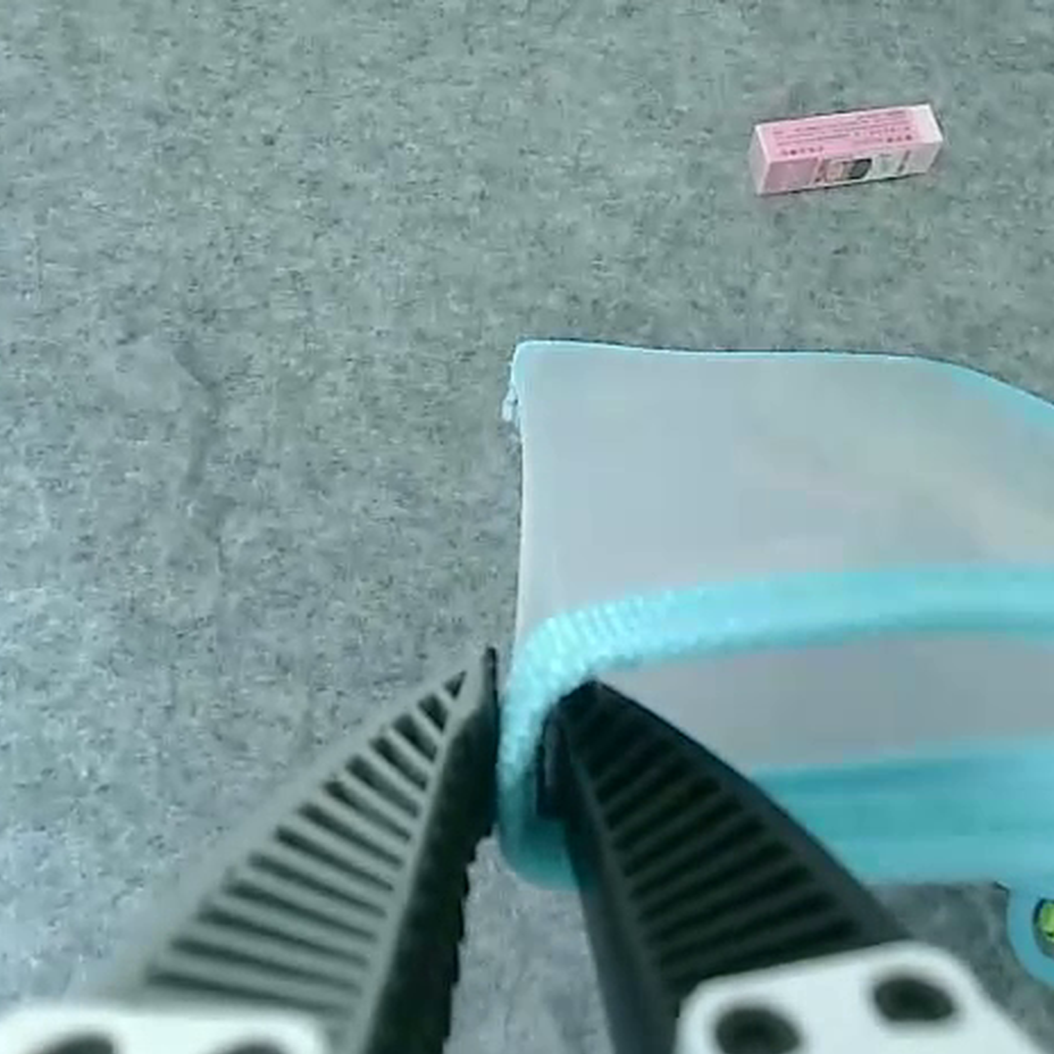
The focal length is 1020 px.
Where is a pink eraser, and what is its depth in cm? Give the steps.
Location: (846, 153)
Edge pixels: (750, 160), (942, 138)
Size in pixels = √((942 − 750)² + (160 − 138)²) = 193 px
Actual size ≈ 5.7 cm
Distance = focal length × actual size ÷ size in pixels = 1020 × 5.7 ÷ 193 = 30.1 cm
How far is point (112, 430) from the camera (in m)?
0.279
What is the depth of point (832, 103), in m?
0.317
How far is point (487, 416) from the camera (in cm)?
28.4
